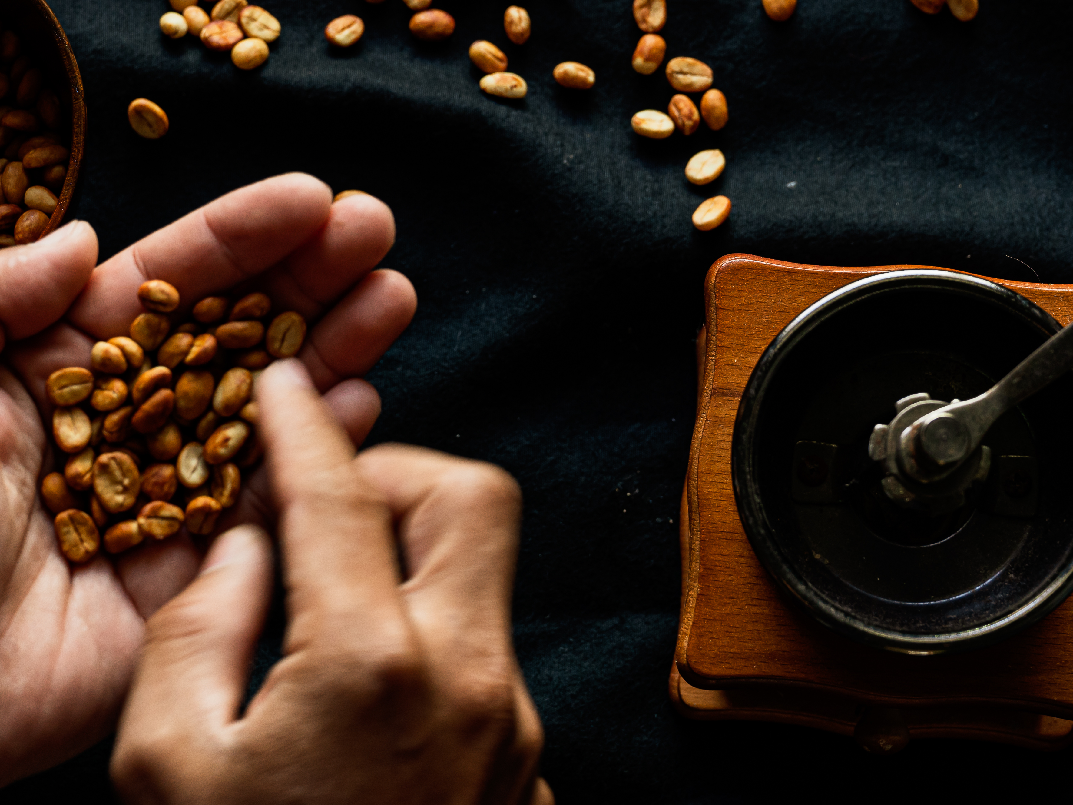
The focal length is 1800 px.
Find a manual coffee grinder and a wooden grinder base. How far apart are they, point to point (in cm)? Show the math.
Manual coffee grinder: at (926, 484), depth ≈ 41.5 cm
Wooden grinder base: at (819, 661), depth ≈ 44.7 cm
Difference across the image ≈ 5.2 cm
Depth difference = 44.7 − 41.5 = 3.2 cm
Straight-line distance = √(difference across the image² + depth difference²) = √(5.2² + 3.2²) = 6.1 cm
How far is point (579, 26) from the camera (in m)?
0.512
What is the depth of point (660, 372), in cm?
50.3
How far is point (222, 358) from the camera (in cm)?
46.8
